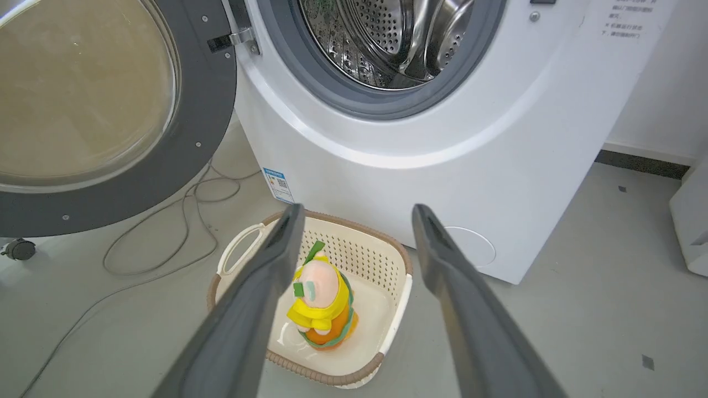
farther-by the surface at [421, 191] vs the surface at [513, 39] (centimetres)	18.2
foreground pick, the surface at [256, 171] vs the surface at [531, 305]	surface at [531, 305]
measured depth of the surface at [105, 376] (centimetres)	49.0
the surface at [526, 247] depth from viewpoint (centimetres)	43.3
